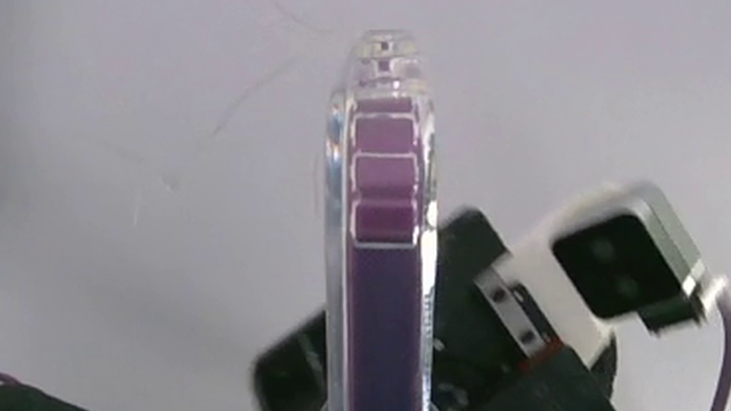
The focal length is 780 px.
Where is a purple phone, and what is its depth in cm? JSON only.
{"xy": [382, 210], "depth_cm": 7.8}
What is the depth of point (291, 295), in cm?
78.5
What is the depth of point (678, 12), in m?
0.709
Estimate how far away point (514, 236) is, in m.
0.781
